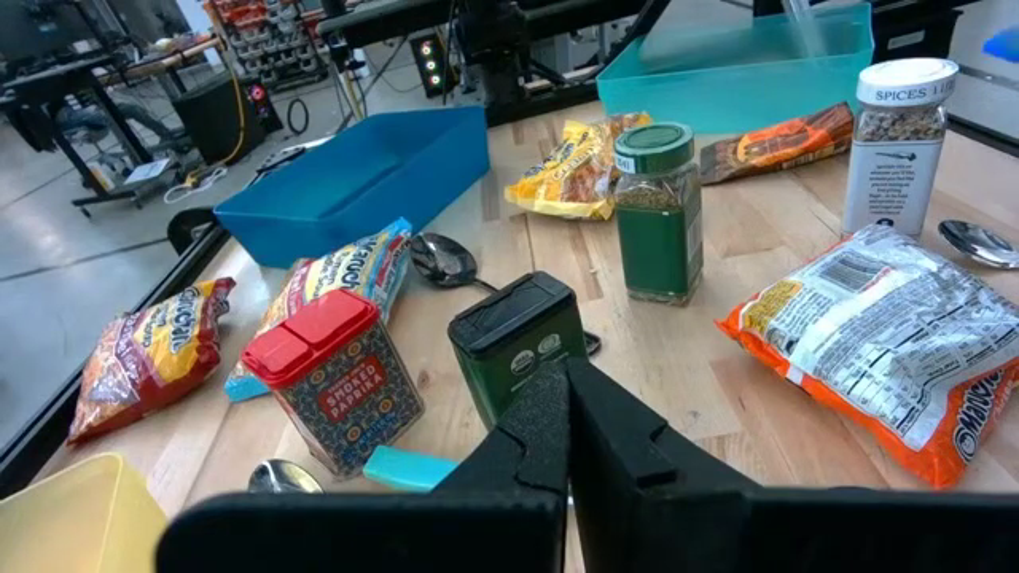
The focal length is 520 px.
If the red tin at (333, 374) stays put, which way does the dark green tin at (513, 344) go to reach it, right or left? left
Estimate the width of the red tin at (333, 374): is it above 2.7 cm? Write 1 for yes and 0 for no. 1
